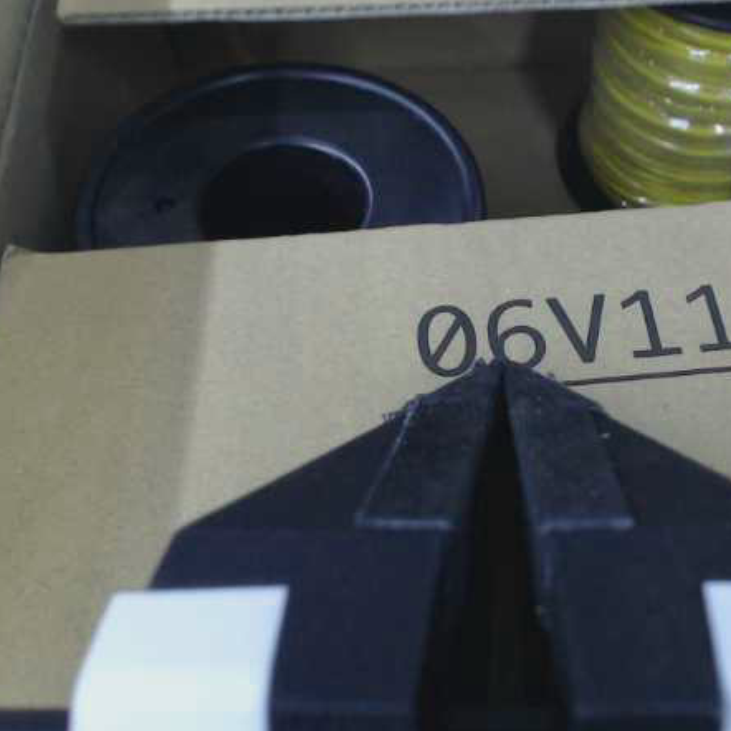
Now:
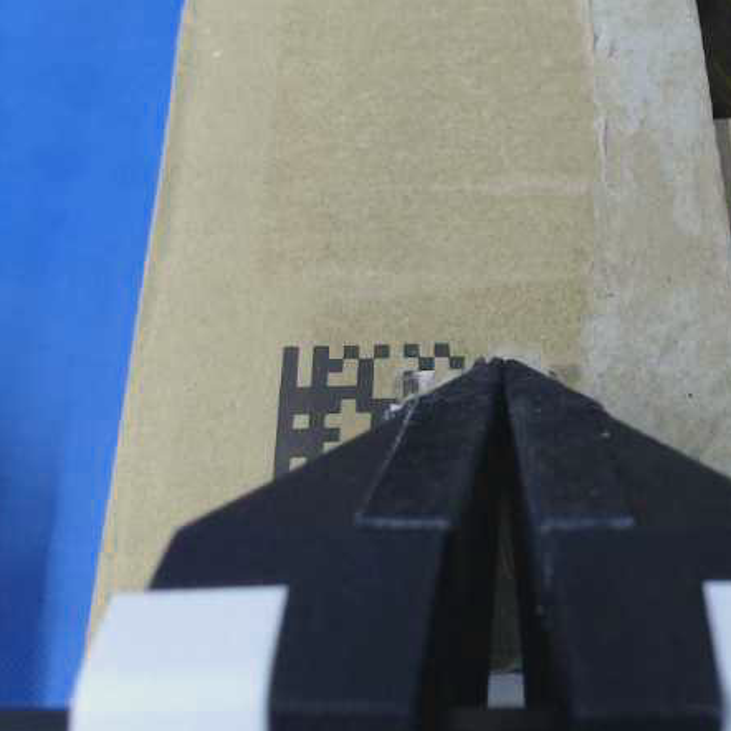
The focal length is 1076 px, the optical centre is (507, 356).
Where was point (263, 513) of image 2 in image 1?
on the gripper
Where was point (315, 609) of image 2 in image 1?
on the gripper
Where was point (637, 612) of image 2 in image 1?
on the gripper
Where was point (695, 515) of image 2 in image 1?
on the gripper
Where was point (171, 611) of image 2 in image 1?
on the gripper
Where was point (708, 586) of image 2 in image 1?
on the gripper
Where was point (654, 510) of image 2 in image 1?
on the gripper
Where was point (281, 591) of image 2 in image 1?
on the gripper
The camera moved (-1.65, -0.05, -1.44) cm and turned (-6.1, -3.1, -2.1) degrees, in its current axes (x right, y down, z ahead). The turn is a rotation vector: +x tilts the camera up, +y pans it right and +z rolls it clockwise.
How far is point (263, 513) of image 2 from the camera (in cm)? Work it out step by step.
Same point in image 1: it moves with the camera, so can't triangulate
Estimated depth ≈ 10.2 cm
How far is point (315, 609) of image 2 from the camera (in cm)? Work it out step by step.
Same point in image 1: it moves with the camera, so can't triangulate
Estimated depth ≈ 8.3 cm
